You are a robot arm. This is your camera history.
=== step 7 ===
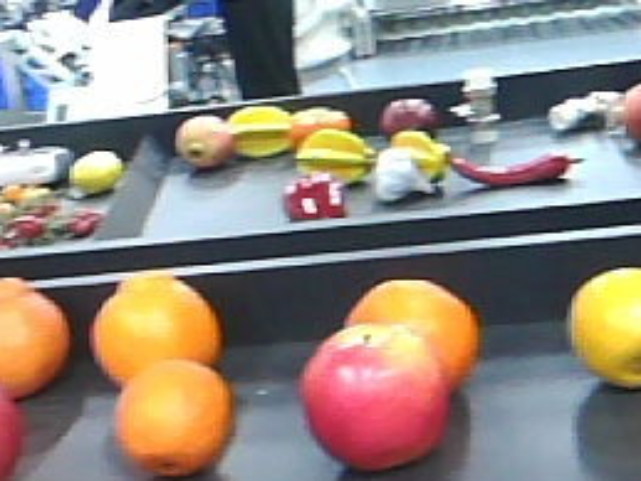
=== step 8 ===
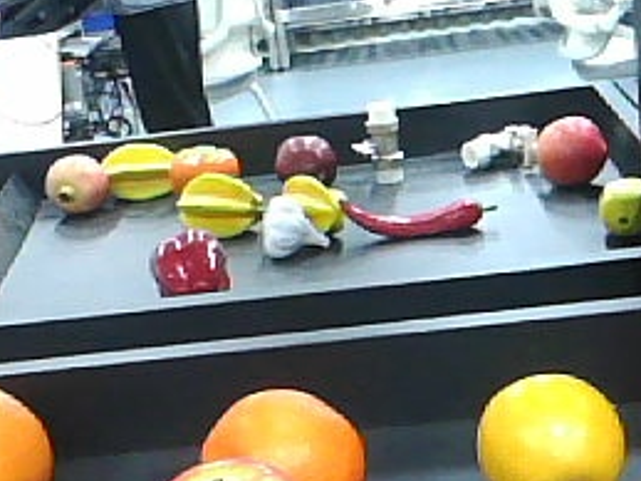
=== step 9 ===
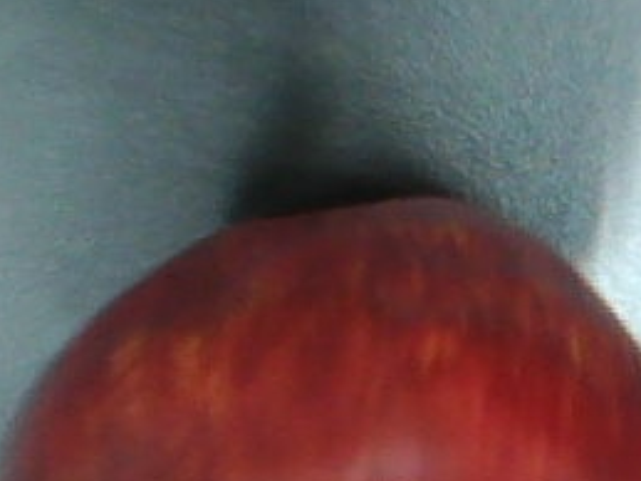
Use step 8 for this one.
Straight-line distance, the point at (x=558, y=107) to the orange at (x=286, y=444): 1.0 m.
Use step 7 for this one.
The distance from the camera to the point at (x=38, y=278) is 1.2 m.
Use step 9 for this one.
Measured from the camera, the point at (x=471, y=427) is 0.1 m away.
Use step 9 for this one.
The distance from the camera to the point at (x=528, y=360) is 0.1 m.
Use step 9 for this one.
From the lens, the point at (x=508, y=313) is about 0.1 m away.
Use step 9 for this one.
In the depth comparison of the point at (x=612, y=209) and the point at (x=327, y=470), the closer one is the point at (x=327, y=470).
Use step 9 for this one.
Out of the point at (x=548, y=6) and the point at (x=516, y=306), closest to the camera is the point at (x=516, y=306).
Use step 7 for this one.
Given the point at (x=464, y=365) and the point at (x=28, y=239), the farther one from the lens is the point at (x=28, y=239).
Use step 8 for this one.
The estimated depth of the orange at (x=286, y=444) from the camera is 0.7 m.
